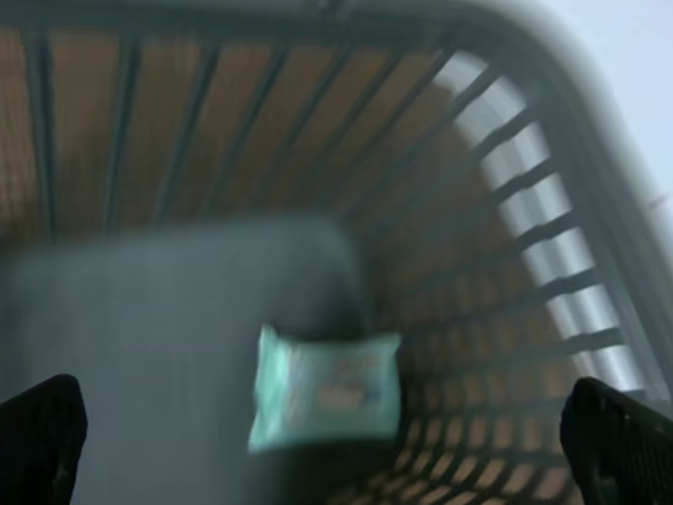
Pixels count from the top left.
Operator: Quick one: in the hand's frame, is the grey basket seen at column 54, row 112 up or down from the tool line, and how far? Answer in a sentence.
Robot: Go 1.6 cm up.
Operator: Tell me the along-axis distance from the gripper's tips to the grey basket. Tell me briefly.
Robot: 16.7 cm or so.
Operator: What side-to-side motion aligns the claw with the grey basket? Tell me briefly.
Robot: 12.6 cm left to line up with the grey basket.
